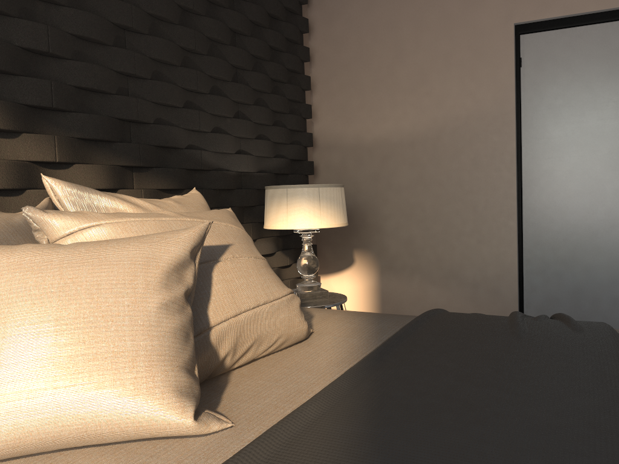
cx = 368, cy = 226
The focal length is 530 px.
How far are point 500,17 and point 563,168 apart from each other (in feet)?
3.41

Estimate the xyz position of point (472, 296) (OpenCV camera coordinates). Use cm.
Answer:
(70, 47, 357)

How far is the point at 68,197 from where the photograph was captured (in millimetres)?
1511

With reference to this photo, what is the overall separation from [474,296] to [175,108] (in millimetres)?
2185

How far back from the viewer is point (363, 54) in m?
3.77

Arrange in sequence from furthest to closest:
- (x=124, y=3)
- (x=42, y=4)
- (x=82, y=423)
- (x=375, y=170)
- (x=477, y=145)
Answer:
(x=375, y=170), (x=477, y=145), (x=124, y=3), (x=42, y=4), (x=82, y=423)

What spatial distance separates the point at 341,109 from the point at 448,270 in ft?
4.54

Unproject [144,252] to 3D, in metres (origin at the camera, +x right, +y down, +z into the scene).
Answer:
(-0.44, 0.05, 1.05)

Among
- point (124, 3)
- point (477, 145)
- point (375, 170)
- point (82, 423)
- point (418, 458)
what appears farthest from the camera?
point (375, 170)

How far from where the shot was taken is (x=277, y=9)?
337 centimetres

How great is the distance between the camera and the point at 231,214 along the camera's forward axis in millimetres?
1646

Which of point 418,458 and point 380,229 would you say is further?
point 380,229

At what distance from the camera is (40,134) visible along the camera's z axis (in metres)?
1.92

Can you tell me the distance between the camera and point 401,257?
12.3 feet

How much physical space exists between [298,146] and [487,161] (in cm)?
126

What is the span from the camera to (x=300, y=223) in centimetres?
271

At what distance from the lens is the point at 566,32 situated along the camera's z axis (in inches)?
129

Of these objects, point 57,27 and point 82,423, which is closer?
point 82,423

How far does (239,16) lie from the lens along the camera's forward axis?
3006 mm

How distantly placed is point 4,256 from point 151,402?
397 millimetres

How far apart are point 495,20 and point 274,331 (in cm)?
277

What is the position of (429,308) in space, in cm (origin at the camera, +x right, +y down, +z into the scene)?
(43, 57, 369)

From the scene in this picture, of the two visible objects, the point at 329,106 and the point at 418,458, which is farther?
the point at 329,106
